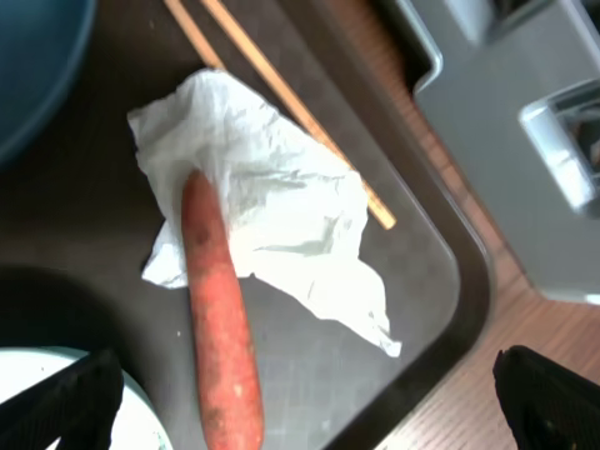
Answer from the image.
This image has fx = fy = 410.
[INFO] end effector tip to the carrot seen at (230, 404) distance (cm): 9.7
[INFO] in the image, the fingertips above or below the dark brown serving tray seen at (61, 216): below
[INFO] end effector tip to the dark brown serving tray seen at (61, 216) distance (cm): 14.8
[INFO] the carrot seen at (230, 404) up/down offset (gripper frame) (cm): down 7.5
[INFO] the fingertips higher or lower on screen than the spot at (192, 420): higher
